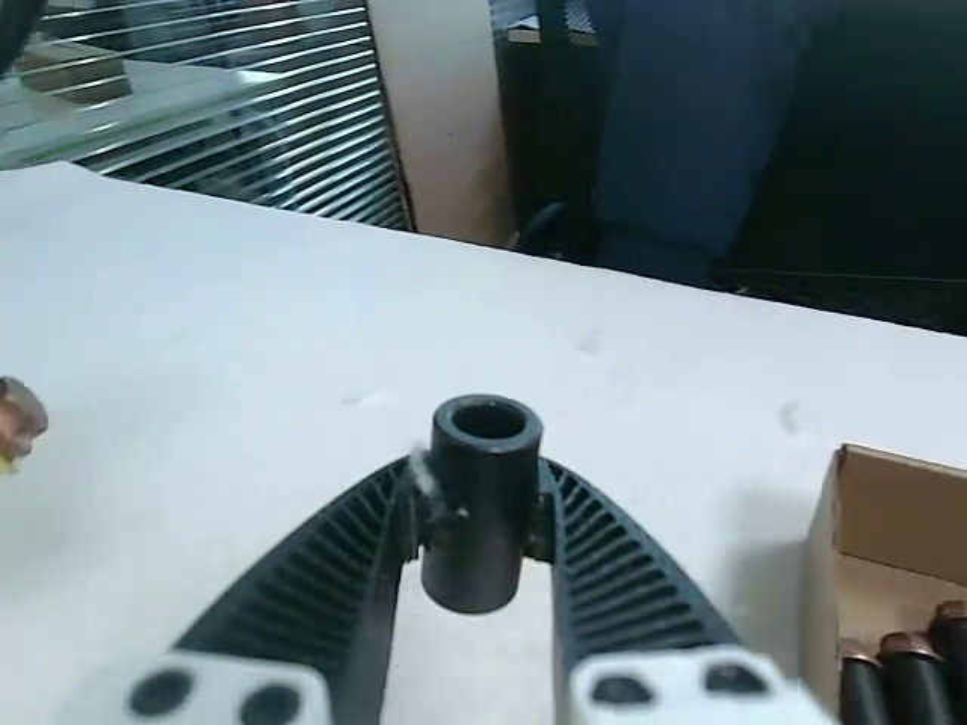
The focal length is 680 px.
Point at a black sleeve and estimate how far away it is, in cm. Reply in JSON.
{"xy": [481, 514], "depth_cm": 11.9}
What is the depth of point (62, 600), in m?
0.257
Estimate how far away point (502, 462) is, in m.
0.115
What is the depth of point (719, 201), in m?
0.627
